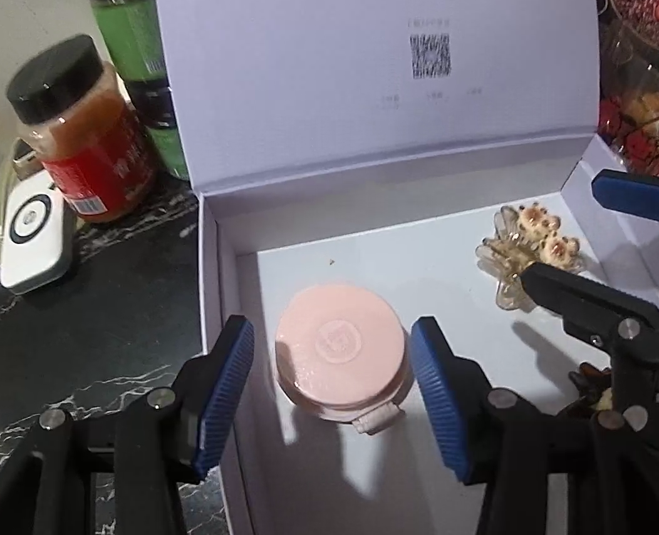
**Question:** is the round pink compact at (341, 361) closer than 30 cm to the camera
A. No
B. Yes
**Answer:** B. Yes

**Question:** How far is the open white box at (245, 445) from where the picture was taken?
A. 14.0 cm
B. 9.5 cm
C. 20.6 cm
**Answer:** A. 14.0 cm

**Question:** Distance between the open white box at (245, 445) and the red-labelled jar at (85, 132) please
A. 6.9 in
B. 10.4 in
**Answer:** A. 6.9 in

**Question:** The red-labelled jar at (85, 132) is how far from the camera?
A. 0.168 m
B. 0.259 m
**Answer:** A. 0.168 m

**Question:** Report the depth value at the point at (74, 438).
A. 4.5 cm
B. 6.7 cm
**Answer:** B. 6.7 cm

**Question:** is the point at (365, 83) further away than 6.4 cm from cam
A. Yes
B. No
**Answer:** A. Yes

